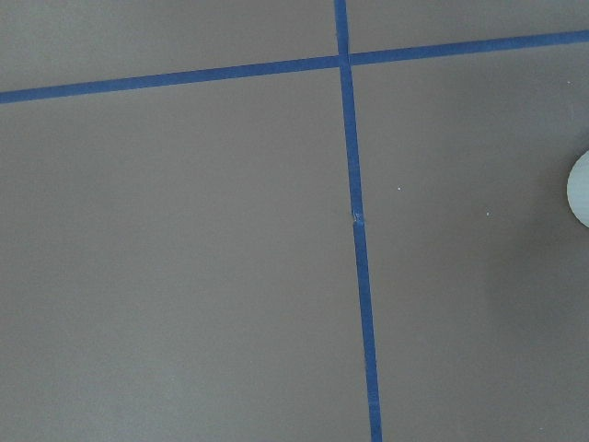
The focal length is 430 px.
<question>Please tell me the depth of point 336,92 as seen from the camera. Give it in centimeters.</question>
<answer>36.6 cm from the camera.</answer>
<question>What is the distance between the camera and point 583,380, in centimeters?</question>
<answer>It's 37.4 cm away.</answer>
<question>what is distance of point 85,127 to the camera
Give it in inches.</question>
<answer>Maybe 14.8 in.</answer>
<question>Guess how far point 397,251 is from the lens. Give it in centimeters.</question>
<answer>It's 37.2 cm away.</answer>
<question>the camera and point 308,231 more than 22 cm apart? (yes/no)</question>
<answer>yes</answer>
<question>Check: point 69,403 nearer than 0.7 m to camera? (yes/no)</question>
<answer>yes</answer>
